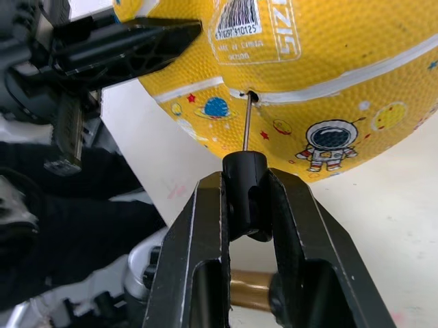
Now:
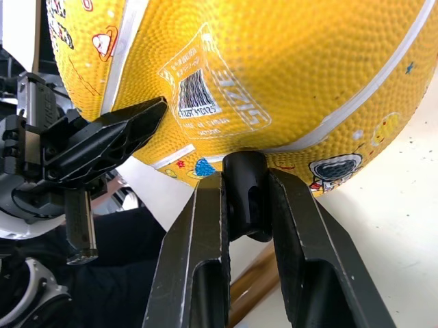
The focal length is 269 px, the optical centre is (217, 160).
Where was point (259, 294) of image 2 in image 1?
hidden
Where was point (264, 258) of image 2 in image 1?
hidden
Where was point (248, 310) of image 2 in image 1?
hidden
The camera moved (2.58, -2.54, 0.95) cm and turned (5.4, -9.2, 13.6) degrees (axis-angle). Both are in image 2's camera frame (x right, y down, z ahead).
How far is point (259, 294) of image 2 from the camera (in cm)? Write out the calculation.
Same point in image 1: hidden, so can't triangulate
Depth ≈ 22.9 cm
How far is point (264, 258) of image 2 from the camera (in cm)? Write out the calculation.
Same point in image 1: hidden, so can't triangulate
Depth ≈ 22.3 cm
